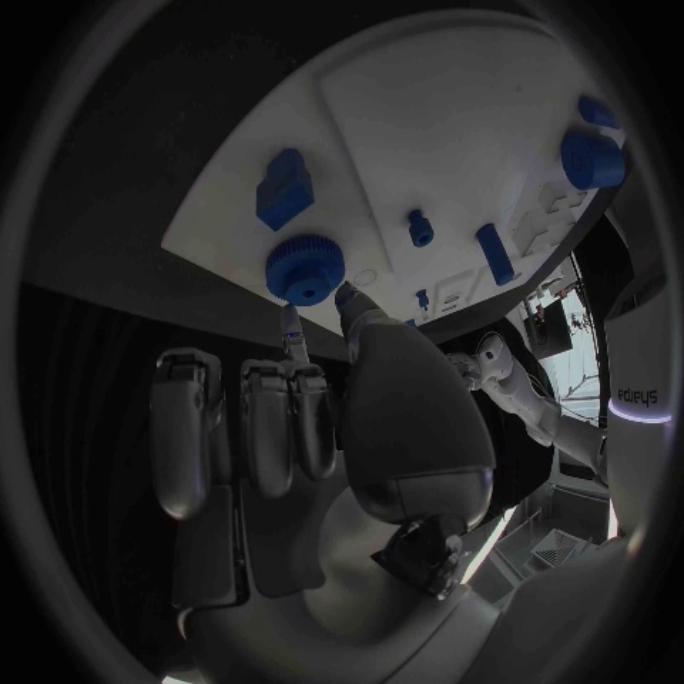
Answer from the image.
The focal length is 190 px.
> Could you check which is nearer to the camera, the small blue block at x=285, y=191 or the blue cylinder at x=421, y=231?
The small blue block is in front.
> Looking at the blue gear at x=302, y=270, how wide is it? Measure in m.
That'd be about 0.057 m.
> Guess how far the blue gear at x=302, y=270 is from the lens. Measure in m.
0.123 m.
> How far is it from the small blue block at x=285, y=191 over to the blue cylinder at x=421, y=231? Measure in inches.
Roughly 2.8 in.
